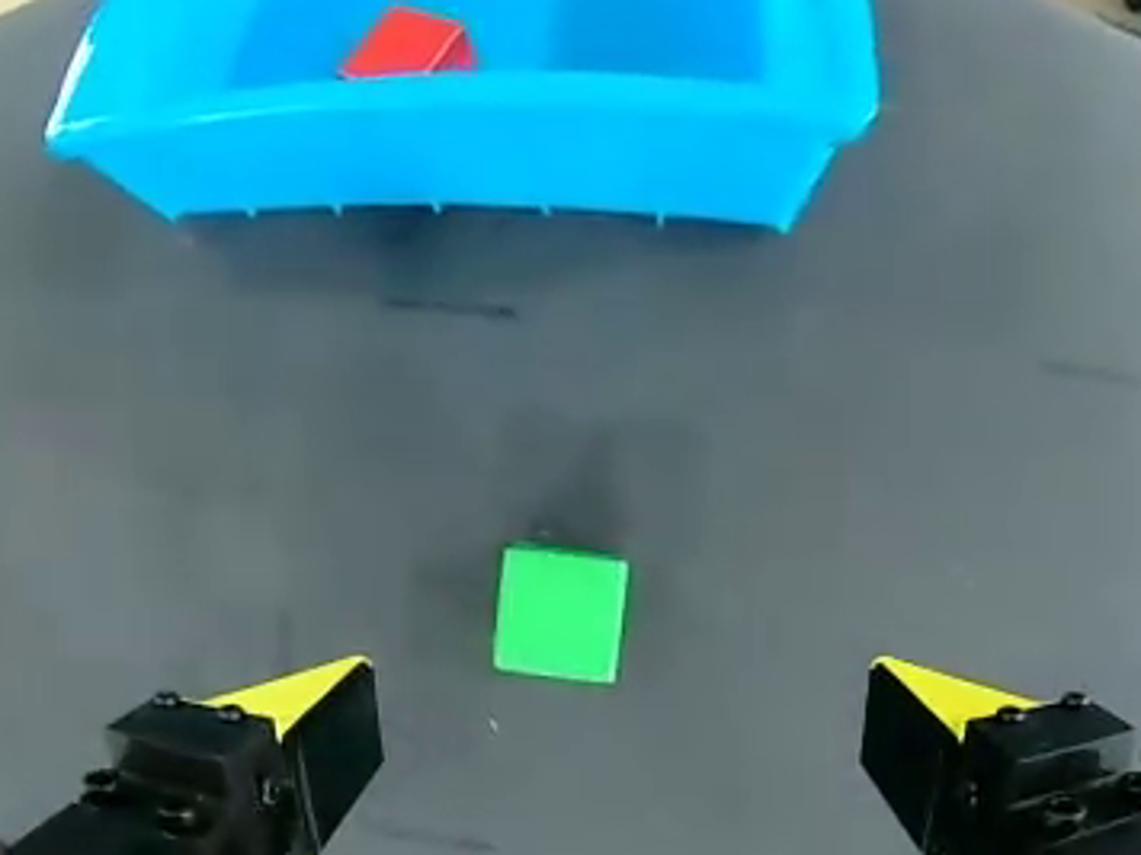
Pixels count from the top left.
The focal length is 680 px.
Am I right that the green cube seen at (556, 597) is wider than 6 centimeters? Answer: no
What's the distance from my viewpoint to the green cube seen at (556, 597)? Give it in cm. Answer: 15.2
